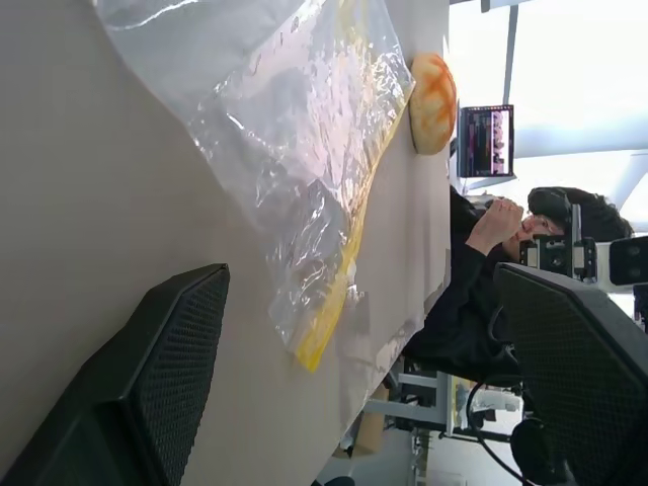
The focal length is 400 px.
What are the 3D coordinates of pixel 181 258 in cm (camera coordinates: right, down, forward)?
(-3.1, 0.2, 8.7)

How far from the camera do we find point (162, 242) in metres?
0.082

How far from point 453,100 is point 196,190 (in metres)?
0.336

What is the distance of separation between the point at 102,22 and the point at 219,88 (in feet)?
0.090

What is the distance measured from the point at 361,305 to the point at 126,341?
0.161 meters

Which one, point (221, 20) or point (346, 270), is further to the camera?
point (346, 270)

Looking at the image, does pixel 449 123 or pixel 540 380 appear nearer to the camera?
pixel 540 380

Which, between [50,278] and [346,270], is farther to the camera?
[346,270]

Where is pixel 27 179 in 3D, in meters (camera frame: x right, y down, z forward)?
(-0.046, -0.011, 0.061)

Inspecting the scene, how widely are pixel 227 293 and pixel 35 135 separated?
52mm

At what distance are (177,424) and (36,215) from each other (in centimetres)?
4.2

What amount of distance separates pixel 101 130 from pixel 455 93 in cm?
36.1

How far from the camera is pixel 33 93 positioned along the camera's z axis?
61 millimetres

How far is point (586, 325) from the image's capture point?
0.215ft

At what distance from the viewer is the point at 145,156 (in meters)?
0.078

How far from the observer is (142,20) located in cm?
7.5

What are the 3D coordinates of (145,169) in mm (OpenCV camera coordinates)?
(-35, -15, 78)

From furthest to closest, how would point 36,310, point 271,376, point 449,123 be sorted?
point 449,123
point 271,376
point 36,310

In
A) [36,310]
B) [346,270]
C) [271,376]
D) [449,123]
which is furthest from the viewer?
[449,123]

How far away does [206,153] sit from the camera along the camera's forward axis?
9.1 centimetres

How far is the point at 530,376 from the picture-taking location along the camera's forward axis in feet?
0.277

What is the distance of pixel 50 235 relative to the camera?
6.3 centimetres

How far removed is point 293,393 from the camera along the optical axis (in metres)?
0.135
